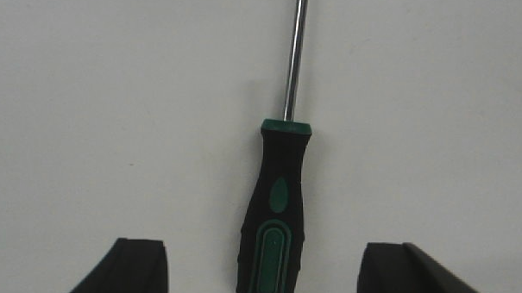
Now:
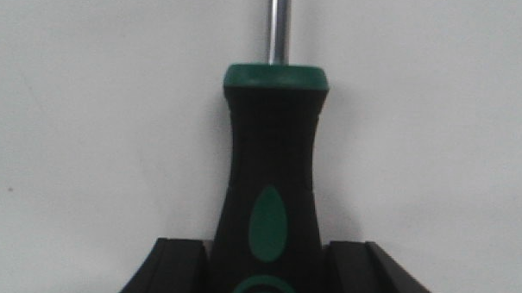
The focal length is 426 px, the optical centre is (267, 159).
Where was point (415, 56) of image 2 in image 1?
[342, 100]
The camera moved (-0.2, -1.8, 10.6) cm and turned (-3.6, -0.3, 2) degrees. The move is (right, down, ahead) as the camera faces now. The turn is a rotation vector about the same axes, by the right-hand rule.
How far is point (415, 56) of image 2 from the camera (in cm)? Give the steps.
Match in image 1: (342, 100)
Lens distortion: small
Corrected for the turn = (342, 100) rotated by (3.6, 0.3, -2) degrees = (343, 70)
Shift in x = 343 − 415 = -72 px
Pixels from centre = 343 − 267 = 76 px
Depth = (focal length × move right − pixels from centre × move ahead) ÷ shift = (426 × (-0.2) − 76 × 10.6) ÷ (-72) = (-85.2 − 805.6) ÷ (-72) = -890.8 ÷ (-72) = 12.4 cm
